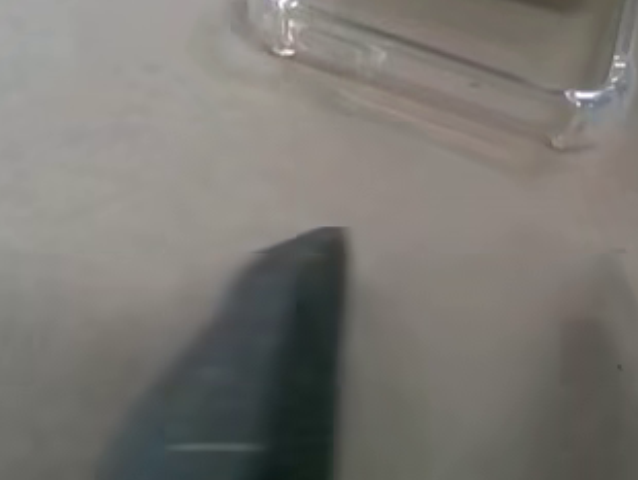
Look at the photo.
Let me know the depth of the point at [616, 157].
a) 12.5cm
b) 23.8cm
a
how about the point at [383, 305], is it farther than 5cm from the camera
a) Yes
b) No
a
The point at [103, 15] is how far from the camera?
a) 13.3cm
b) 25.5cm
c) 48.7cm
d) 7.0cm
a
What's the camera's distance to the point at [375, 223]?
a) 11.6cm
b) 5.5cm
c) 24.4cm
a
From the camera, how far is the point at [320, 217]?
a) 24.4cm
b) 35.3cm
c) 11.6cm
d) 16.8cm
c
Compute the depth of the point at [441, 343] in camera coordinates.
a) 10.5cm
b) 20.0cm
a
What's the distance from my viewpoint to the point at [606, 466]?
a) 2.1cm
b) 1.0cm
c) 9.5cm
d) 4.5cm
c
